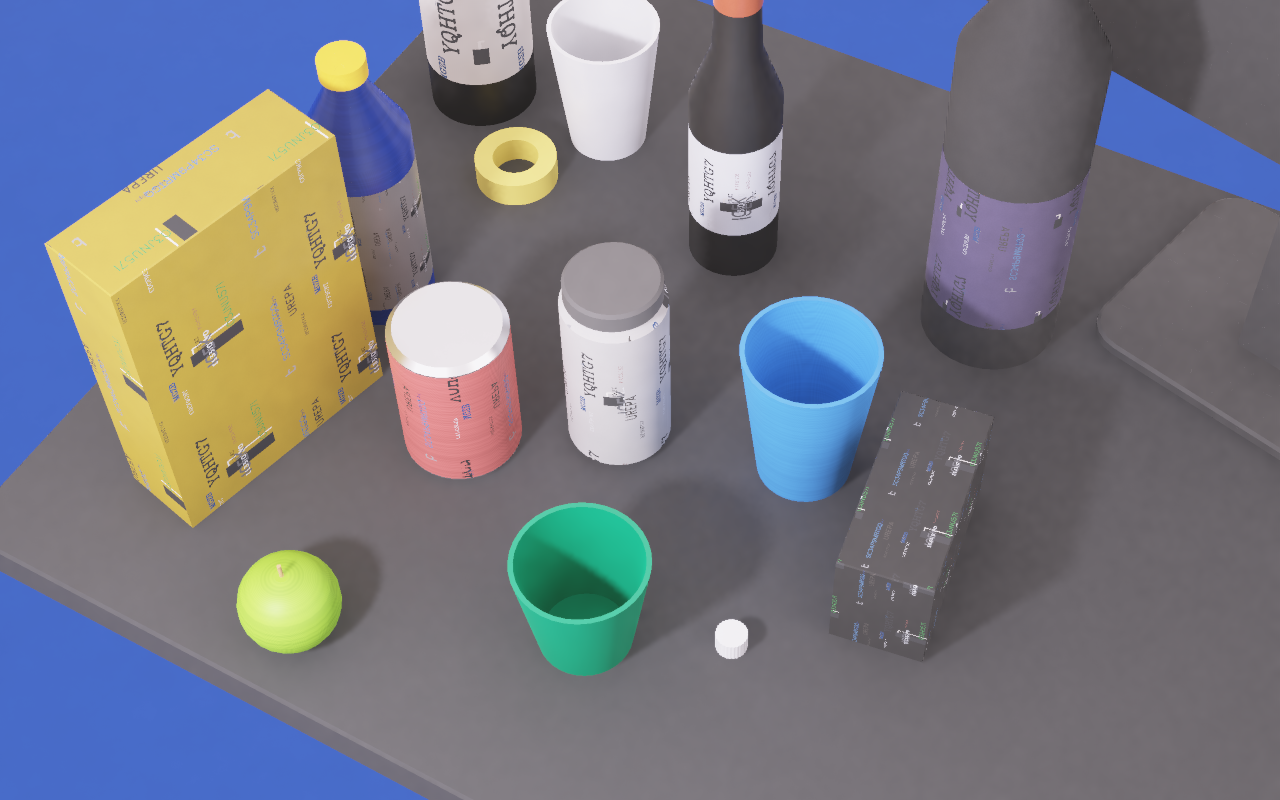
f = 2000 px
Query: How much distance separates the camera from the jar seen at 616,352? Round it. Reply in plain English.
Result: The camera is 1.2 m from the jar seen at 616,352.
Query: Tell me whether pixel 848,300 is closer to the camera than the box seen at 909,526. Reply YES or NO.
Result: NO
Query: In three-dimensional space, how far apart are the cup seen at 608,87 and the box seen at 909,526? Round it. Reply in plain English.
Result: ~0.4 m
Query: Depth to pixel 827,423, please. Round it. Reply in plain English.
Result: The depth is 1.1 m.
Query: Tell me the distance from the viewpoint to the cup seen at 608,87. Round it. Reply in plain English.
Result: Maybe 1.3 m.
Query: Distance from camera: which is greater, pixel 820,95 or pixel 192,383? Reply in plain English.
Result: Pixel 820,95.
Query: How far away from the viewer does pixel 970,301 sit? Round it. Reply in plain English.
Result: About 1.2 m.
